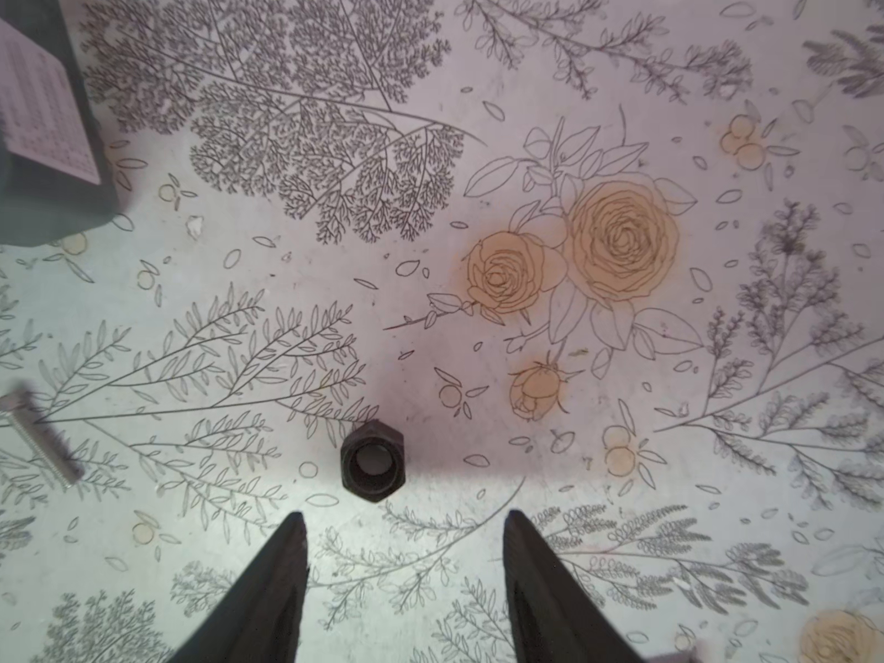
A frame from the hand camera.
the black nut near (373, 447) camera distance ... 12.4 cm
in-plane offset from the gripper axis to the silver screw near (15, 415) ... left by 13.6 cm; up by 0.4 cm
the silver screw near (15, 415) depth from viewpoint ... 12.9 cm
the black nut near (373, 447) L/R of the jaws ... left
